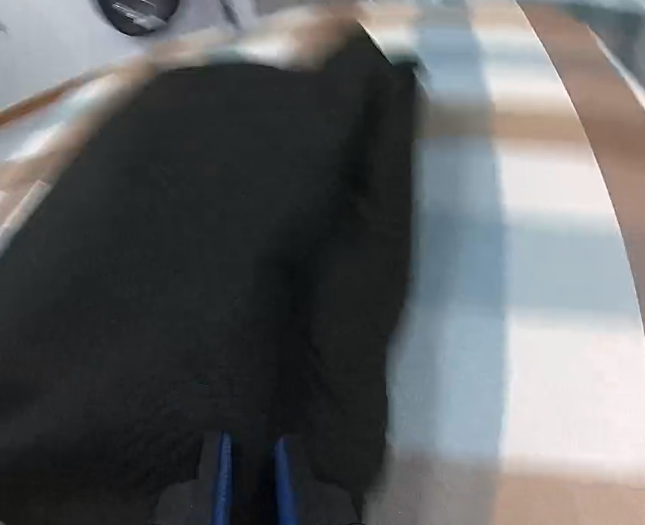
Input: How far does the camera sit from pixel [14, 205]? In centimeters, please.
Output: 39.8cm
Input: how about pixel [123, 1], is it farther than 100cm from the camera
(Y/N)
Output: Y
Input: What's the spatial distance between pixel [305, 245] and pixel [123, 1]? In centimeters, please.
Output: 225.4cm
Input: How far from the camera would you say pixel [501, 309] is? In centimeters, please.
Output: 18.7cm
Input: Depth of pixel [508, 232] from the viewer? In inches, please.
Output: 8.5in
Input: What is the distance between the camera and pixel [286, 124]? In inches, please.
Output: 9.9in
